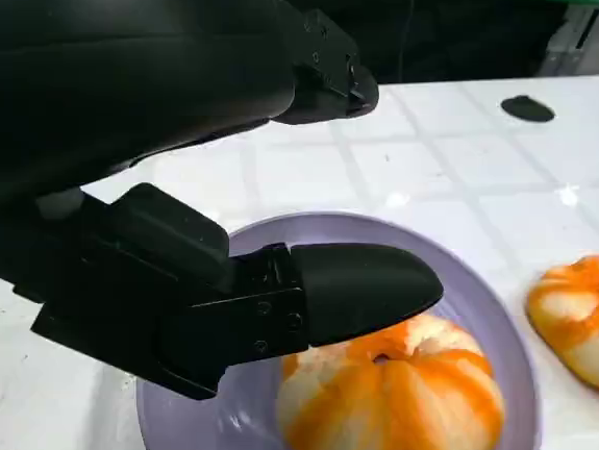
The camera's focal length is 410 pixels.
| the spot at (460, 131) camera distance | 42.3cm |
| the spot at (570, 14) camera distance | 68.0cm |
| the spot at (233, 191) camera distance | 34.1cm |
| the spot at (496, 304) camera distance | 23.5cm |
